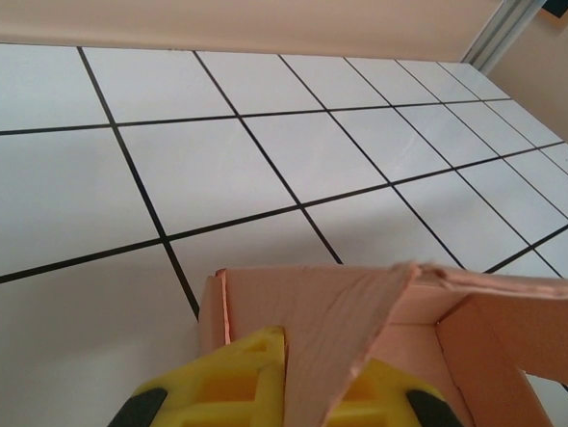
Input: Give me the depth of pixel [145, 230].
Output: Looks like 21.5 centimeters.
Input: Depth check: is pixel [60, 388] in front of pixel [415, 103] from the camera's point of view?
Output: Yes.
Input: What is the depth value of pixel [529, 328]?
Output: Roughly 18.3 centimeters.
